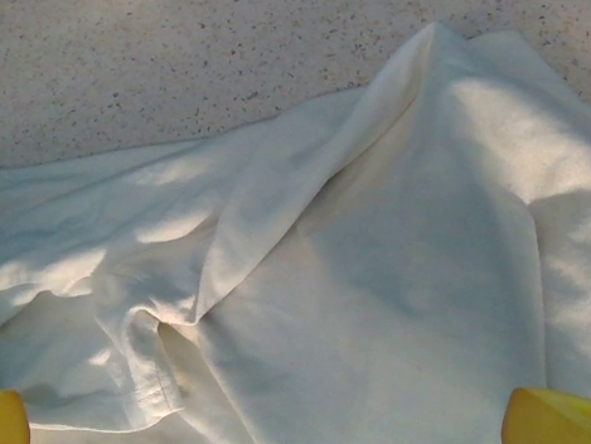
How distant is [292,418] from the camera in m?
0.239

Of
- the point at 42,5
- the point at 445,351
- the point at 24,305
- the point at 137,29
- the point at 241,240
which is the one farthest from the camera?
the point at 42,5

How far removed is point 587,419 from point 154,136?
291mm

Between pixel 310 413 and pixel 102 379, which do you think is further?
pixel 102 379

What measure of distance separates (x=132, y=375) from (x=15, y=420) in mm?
175

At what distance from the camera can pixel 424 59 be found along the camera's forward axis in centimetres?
27.1

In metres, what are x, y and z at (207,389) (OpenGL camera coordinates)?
(-0.047, -0.089, -0.257)

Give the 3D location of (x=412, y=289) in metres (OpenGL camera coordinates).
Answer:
(0.056, -0.032, -0.241)

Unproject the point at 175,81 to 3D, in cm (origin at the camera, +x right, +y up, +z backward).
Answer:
(-8.1, 9.5, -32.9)

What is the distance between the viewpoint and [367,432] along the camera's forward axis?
0.746 ft

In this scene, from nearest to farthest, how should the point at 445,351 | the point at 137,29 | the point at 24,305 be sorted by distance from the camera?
the point at 445,351, the point at 24,305, the point at 137,29

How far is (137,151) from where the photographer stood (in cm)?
32.0

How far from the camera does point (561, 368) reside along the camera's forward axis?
213mm

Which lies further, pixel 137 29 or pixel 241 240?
pixel 137 29

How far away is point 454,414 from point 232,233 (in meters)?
0.144

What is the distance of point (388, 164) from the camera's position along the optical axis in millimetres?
264

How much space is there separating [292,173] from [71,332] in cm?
16.8

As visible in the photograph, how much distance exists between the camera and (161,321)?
0.266 meters

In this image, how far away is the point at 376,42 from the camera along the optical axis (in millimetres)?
289

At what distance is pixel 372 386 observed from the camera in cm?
23.3

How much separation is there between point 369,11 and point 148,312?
8.50 inches

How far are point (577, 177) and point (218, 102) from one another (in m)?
0.201

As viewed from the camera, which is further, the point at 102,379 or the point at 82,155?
the point at 82,155
